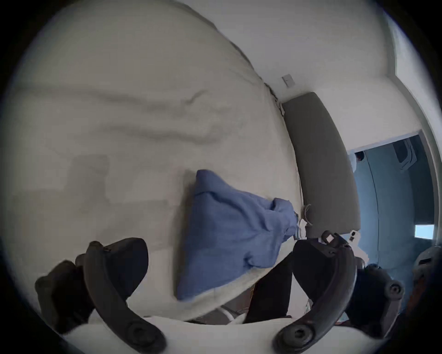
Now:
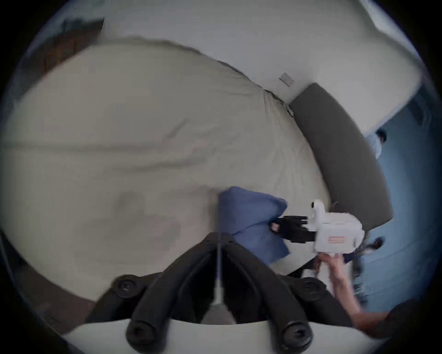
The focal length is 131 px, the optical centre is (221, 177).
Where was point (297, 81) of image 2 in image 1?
[298, 85]
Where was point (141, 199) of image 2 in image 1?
[148, 173]
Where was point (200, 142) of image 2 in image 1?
[214, 118]
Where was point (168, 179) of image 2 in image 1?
[181, 151]
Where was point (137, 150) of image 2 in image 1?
[147, 106]
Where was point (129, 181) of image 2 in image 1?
[133, 145]
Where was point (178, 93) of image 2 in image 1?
[195, 60]
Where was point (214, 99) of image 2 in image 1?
[226, 78]
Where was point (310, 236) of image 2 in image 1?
moved
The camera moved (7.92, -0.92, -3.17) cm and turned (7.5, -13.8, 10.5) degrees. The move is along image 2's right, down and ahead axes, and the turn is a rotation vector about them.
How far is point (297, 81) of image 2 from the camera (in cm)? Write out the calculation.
Same point in image 1: (298, 85)
Lens distortion: too large to triangulate
Estimated depth ≈ 104.0 cm
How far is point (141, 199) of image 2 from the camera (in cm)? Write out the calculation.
Same point in image 1: (148, 173)
Lens distortion: too large to triangulate
Estimated depth ≈ 18.3 cm
